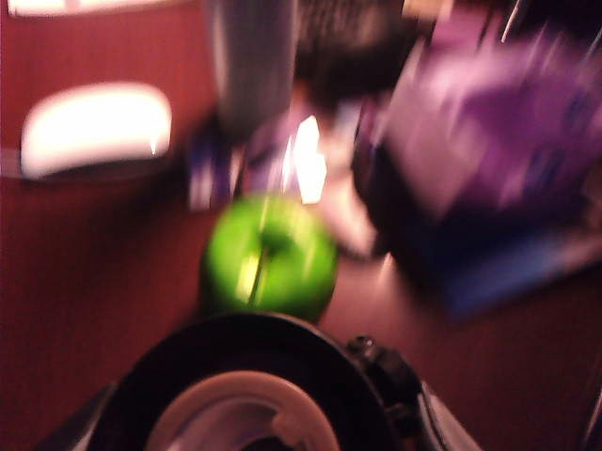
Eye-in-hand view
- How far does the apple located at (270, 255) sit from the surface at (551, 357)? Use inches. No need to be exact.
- 8in
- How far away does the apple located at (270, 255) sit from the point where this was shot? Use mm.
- 235mm
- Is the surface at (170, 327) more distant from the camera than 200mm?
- yes
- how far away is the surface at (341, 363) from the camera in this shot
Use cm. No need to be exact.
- 8cm
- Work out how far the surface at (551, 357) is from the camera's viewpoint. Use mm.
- 282mm
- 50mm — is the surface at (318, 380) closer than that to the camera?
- no
